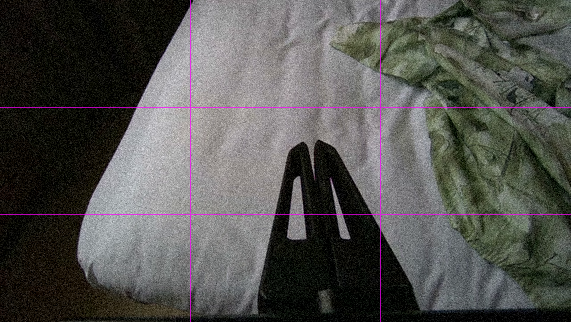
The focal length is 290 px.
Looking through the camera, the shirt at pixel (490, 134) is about 34.0 cm away.
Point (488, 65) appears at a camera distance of 43.0 cm.
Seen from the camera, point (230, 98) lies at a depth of 43.8 cm.
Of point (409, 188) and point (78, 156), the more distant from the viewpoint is point (78, 156).
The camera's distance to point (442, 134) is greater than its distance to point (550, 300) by 8.2 cm.
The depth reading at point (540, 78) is 41.6 cm.
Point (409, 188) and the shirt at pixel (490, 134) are 11.4 cm apart.
